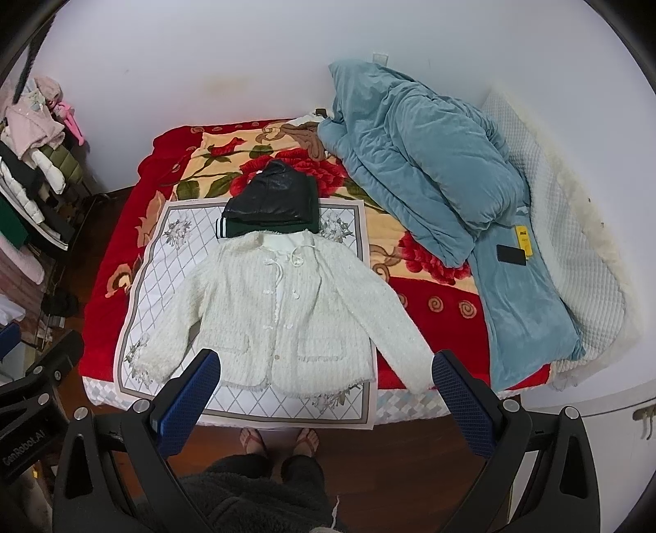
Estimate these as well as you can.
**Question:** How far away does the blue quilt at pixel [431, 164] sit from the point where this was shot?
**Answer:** 749 mm.

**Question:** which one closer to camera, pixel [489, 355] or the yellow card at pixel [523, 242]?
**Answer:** Pixel [489, 355].

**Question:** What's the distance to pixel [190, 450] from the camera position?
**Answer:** 868 mm.

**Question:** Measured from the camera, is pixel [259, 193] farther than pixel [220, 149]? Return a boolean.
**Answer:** False

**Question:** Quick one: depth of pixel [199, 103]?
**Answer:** 1078 mm.

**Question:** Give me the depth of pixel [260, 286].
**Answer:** 786 mm.

